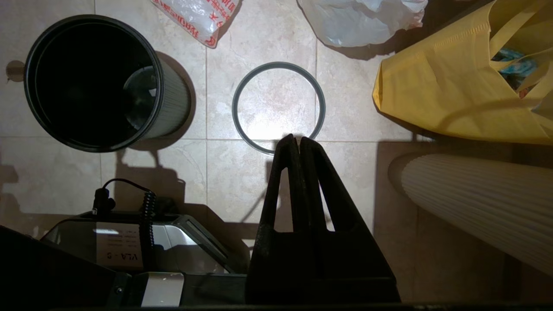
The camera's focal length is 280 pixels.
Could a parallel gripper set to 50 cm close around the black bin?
Yes.

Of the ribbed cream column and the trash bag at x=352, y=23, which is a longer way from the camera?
The trash bag.

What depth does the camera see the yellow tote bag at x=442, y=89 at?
54.5 cm.

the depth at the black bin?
71.9 cm.

